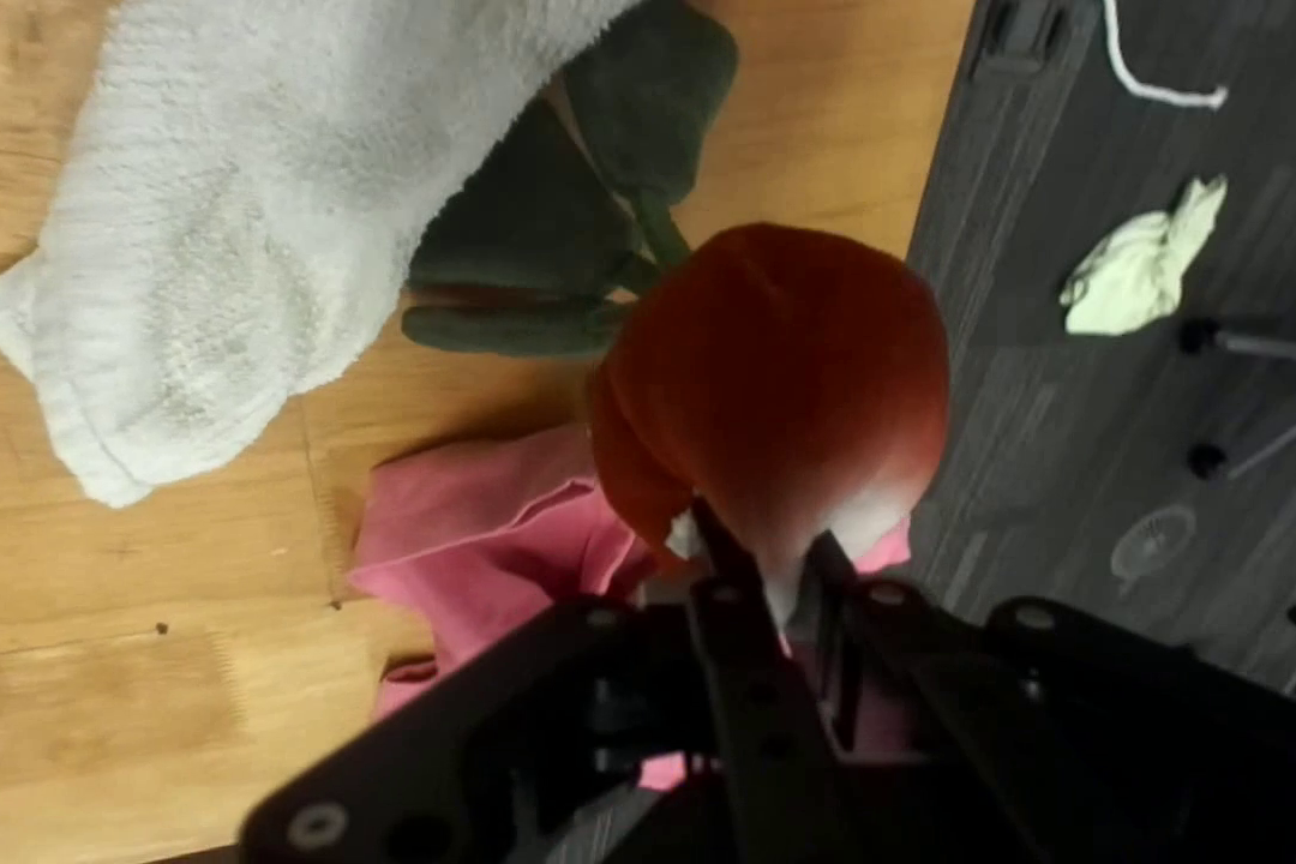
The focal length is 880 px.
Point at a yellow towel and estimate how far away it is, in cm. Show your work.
Pixel: (1139, 271)
Edges: (1063, 321), (1215, 226)
Span in the image = sqrt((1215 - 1063)^2 + (321 - 226)^2) = 179 px
Real span: about 26.4 cm
Distance from the camera = focal length * real span / span in the image = 880 * 26.4 / 179 = 129.8 cm
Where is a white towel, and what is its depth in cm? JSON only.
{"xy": [234, 239], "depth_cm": 24.7}
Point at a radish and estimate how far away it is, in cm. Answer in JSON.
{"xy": [786, 360], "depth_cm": 15.3}
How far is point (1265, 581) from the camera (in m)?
2.029
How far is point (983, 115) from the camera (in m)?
1.133
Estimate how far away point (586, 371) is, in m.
0.332
